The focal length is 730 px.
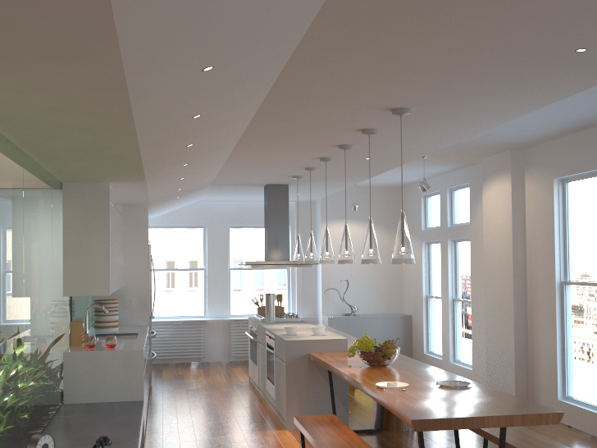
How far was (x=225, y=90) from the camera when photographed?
3685 mm

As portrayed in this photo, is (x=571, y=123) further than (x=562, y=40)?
Yes

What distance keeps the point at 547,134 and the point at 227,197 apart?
206 inches

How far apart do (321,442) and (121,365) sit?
2.29 meters

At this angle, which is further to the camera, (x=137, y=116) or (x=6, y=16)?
(x=137, y=116)

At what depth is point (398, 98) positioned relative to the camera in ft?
14.4

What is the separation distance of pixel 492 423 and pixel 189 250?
26.7 feet

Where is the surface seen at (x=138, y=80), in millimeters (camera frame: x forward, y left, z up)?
(2881, 631, 568)

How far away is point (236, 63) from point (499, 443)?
108 inches

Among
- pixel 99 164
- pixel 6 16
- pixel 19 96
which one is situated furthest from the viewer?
pixel 99 164

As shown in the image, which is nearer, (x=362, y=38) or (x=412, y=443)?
(x=362, y=38)

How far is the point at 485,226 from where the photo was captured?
326 inches

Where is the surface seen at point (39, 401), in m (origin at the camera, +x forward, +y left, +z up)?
(5.00, 1.80, -1.24)

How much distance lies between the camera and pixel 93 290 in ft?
20.4

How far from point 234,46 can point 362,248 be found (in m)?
8.64

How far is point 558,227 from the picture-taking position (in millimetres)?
7078

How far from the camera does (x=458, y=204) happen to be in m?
9.55

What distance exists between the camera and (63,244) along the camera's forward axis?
6.19 meters

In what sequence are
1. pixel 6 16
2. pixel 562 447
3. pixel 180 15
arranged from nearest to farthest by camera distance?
pixel 6 16 < pixel 180 15 < pixel 562 447

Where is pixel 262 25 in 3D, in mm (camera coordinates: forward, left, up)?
(2746, 134, 744)

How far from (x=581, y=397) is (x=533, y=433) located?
6.99 feet

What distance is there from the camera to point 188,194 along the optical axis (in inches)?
366

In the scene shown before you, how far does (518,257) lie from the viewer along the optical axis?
7.65m
